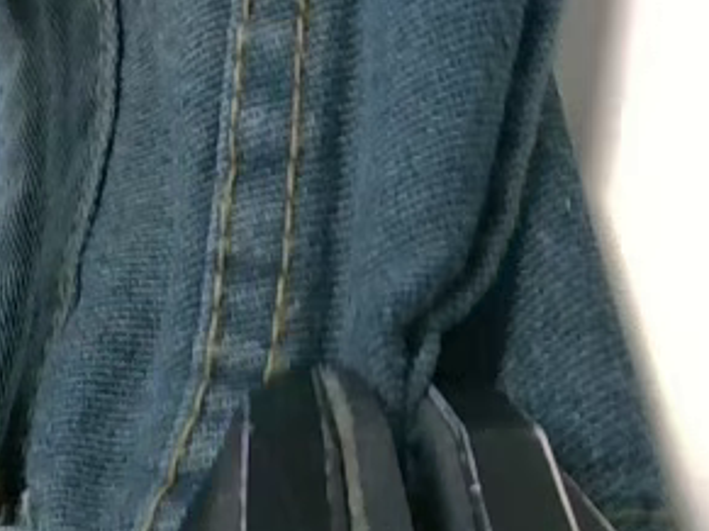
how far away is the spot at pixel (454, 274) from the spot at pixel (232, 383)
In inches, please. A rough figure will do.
roughly 1 inch
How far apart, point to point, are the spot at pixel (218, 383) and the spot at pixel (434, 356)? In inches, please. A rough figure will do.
roughly 1 inch
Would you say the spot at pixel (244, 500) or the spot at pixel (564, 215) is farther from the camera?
the spot at pixel (564, 215)
